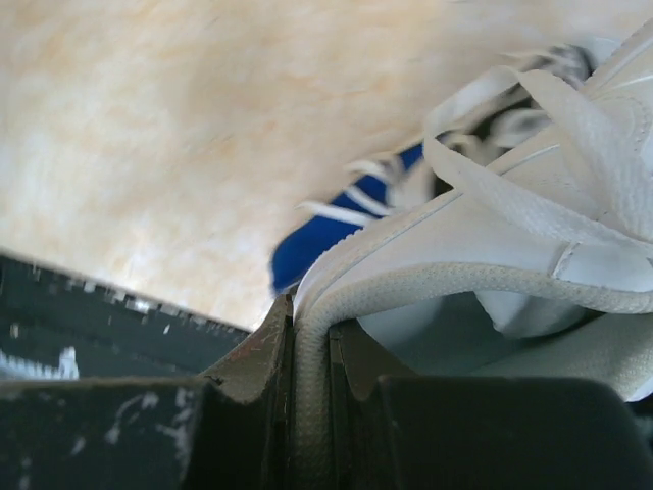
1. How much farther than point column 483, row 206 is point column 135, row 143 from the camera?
How much farther point column 135, row 143 is than point column 483, row 206 from the camera: 11.2 inches.
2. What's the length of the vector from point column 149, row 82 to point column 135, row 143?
Point column 149, row 82 and point column 135, row 143 are 2.4 inches apart.
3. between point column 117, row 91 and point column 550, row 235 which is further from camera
Of point column 117, row 91 and point column 550, row 235, the camera is farther from point column 117, row 91.
